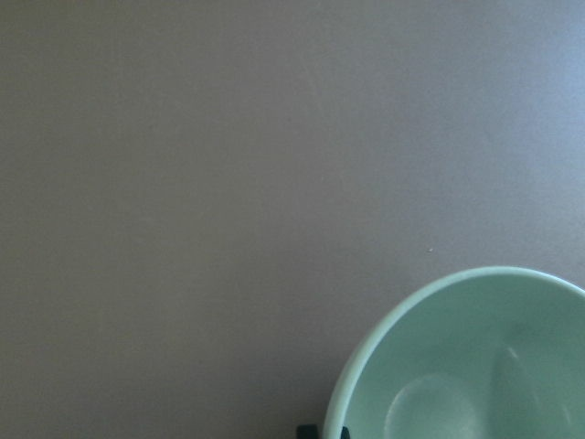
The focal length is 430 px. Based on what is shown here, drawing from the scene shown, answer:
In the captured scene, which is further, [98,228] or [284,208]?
[284,208]

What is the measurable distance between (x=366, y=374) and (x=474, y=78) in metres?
0.185

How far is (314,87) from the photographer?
229 mm

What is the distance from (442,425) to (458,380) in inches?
0.83

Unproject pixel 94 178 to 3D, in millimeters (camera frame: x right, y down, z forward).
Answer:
(-89, -19, 191)

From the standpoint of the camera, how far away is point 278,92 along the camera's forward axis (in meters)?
0.224

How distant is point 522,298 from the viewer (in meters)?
0.175

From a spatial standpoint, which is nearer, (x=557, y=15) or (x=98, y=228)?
(x=98, y=228)

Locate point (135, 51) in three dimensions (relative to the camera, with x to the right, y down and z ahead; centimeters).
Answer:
(-7.8, -8.5, 21.2)

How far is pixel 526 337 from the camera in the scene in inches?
7.15

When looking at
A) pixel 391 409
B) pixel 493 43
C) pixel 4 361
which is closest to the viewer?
pixel 4 361

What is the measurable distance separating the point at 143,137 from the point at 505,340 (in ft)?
0.616

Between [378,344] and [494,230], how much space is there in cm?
9.9

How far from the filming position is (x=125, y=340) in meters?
0.177

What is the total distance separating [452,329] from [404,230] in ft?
0.184

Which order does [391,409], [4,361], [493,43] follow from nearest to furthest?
1. [4,361]
2. [391,409]
3. [493,43]

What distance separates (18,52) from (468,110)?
237mm

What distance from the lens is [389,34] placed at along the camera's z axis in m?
0.250

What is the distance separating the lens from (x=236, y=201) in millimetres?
203

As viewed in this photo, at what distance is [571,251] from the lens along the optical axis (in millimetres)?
238

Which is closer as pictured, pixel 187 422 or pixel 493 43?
pixel 187 422

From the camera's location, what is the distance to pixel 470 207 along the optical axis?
0.758 feet

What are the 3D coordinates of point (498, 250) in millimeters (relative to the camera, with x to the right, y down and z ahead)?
(110, 15, 228)
